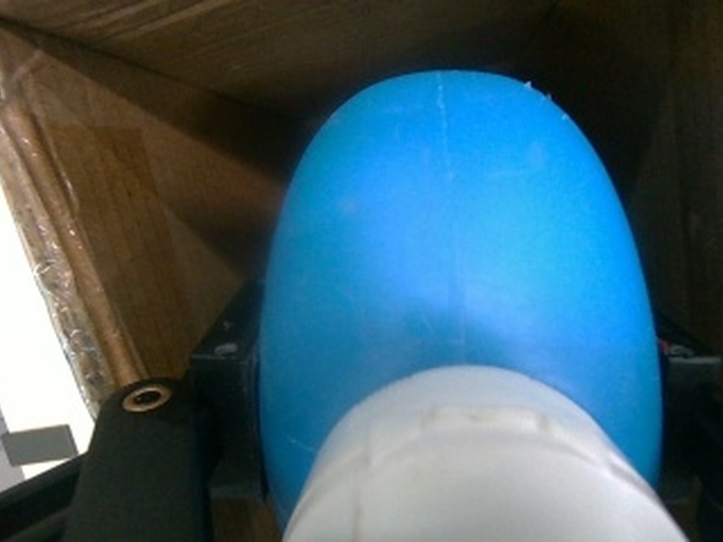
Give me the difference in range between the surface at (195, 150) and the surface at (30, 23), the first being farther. 4.3 cm.
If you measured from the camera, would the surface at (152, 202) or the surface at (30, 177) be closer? The surface at (30, 177).
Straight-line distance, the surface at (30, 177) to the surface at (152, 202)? 2.8 cm.
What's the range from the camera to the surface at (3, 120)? 6.5 cm.
